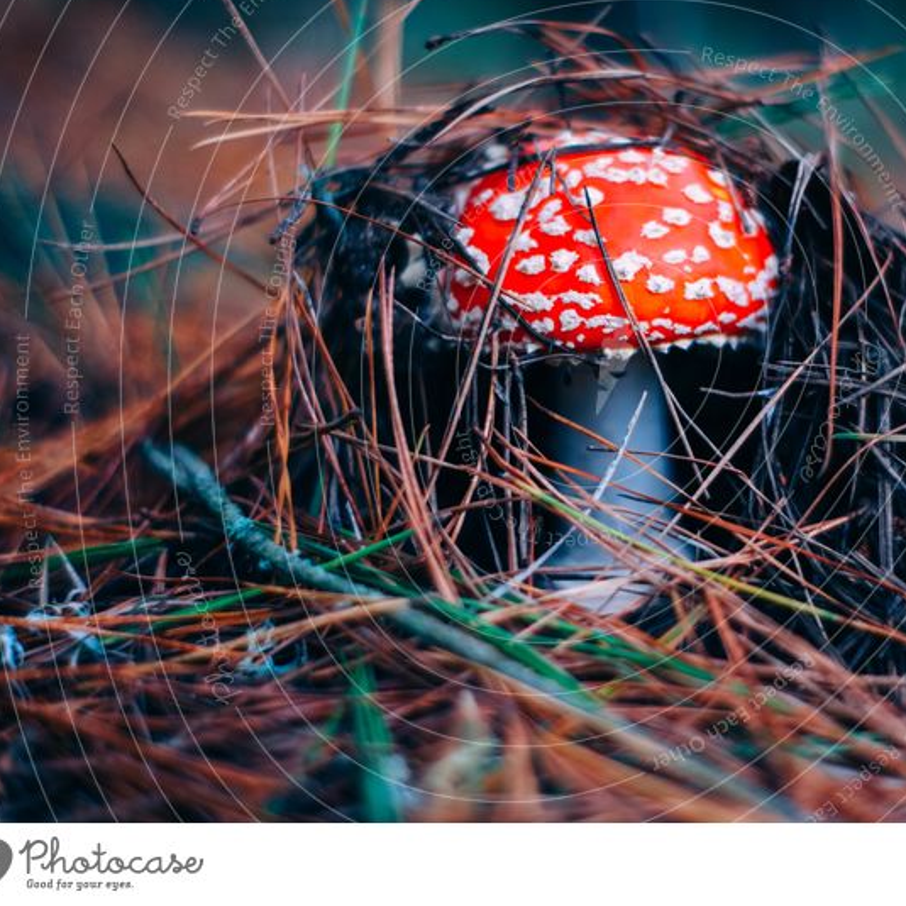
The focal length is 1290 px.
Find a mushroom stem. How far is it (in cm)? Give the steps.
Position in the image: (610, 476)
Endpoints: (607, 612), (613, 361)
Size in pixels = √((613 − 607)² + (612 − 361)²) = 251 px
True size ≈ 5.6 cm
Distance from the camera = focal length × true size ÷ size in pixels = 1290 × 5.6 ÷ 251 = 28.8 cm
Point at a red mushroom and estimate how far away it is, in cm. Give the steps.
Position in the image: (613, 303)
Endpoints: (607, 138), (613, 608)
Size in pixels = √((613 − 607)² + (608 − 138)²) = 470 px
True size ≈ 9.9 cm
Distance from the camera = focal length × true size ÷ size in pixels = 1290 × 9.9 ÷ 470 = 27.2 cm
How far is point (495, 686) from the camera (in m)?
0.26
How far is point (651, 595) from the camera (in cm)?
27.6
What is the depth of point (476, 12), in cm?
27.8
